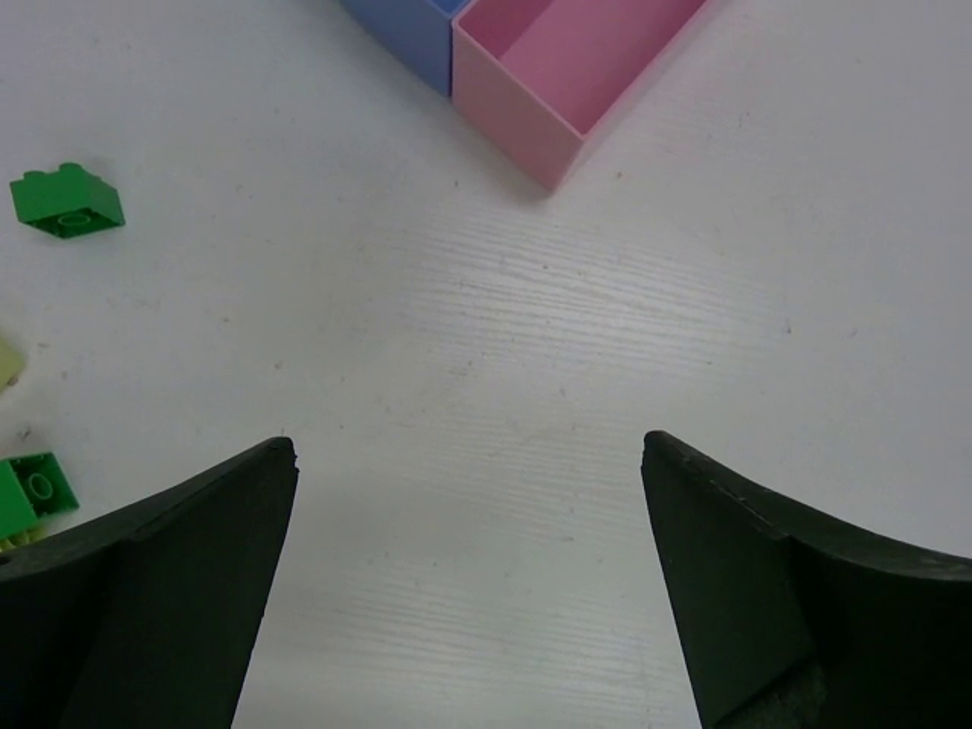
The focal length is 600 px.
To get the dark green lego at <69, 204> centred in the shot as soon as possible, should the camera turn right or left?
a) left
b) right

a

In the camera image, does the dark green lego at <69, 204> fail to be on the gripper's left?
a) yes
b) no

b

